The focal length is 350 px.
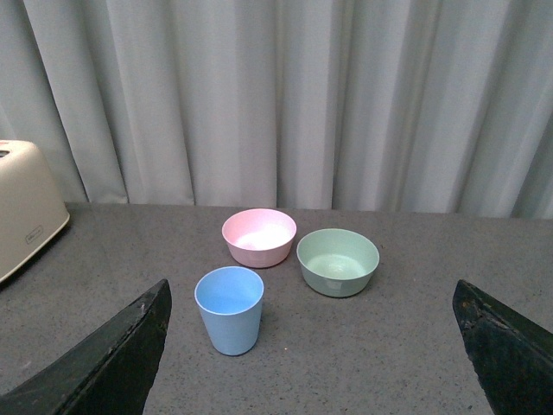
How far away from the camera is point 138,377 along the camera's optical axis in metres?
0.08

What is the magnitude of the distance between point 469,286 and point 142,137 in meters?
0.63

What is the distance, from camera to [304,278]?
525 mm

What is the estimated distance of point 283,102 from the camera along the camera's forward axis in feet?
2.06

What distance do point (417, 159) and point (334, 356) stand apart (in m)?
0.45

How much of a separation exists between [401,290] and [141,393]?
0.48 meters

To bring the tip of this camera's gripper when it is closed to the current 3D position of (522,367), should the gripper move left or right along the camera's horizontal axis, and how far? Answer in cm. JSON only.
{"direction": "right", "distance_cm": 4.6}

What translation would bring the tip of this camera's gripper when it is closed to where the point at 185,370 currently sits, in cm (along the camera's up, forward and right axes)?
(-15.9, 29.1, -11.3)

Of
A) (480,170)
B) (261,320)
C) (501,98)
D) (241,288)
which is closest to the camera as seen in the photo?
(241,288)

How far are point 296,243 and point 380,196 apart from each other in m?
0.22

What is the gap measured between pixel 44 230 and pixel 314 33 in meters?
0.56

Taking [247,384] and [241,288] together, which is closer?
[247,384]

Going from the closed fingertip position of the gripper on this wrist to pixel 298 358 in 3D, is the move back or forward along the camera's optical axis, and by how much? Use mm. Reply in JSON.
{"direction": "forward", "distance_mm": 305}

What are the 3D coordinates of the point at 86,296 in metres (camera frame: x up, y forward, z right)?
(-0.123, 0.497, -0.276)

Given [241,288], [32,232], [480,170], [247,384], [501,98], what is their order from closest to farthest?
[247,384] < [241,288] < [32,232] < [501,98] < [480,170]

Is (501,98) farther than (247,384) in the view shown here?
Yes

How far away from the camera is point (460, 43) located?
561 mm

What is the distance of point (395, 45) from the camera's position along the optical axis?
55.4cm

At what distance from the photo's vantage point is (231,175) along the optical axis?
26.86 inches

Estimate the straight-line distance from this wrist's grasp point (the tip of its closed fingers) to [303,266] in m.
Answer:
0.40

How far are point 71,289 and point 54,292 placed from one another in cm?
2.2

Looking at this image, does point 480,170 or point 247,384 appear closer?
point 247,384

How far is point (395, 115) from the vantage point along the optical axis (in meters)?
0.61

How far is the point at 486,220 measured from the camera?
26.58 inches

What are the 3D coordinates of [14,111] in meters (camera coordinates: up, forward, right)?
(0.181, 0.614, -0.473)

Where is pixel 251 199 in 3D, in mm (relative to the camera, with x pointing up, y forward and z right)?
(25, 703, -51)

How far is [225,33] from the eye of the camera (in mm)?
539
